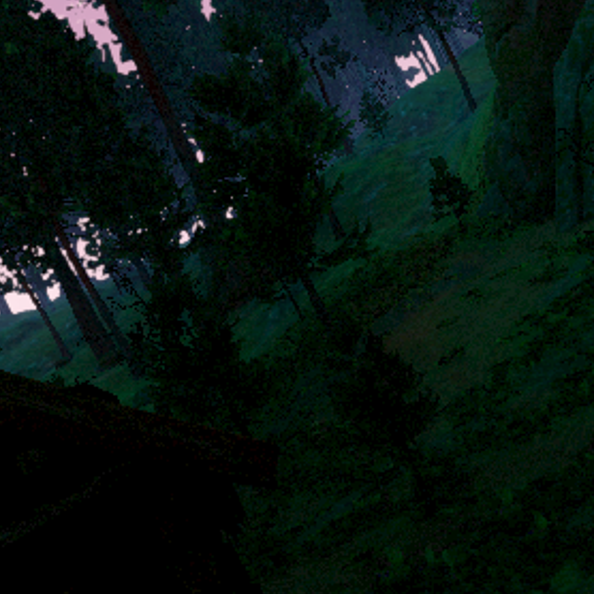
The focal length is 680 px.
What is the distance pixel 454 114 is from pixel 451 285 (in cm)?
5324

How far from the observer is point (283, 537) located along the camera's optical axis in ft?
44.6

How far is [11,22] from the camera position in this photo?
196 feet

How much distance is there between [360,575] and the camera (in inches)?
397

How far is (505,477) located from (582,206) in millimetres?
16619

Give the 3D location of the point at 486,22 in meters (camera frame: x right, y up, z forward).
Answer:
(9.24, 13.04, 33.58)

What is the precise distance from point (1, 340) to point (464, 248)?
68252 mm

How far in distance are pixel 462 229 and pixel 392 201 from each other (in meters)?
20.8

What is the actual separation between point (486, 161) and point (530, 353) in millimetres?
19245

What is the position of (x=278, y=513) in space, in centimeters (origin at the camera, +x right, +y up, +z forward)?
(-38, -506, 1548)

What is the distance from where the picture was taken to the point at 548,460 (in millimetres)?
11046

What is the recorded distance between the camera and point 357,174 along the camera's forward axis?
6105 centimetres

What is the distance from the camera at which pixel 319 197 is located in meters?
27.0

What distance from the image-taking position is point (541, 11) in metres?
30.8

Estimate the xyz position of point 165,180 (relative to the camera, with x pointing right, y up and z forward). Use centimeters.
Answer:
(-898, 791, 5016)

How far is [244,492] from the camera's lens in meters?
19.2

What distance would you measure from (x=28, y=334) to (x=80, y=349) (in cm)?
1288

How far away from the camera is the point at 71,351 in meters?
72.9
